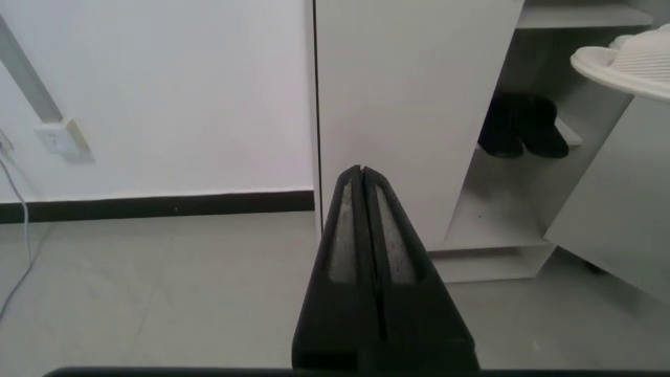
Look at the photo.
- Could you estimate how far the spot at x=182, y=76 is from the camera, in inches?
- Looks like 27.9 inches.
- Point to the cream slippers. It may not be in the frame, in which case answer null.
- null
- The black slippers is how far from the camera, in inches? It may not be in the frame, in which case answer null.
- That's 25.1 inches.
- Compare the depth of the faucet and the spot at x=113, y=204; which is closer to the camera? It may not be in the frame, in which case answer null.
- null
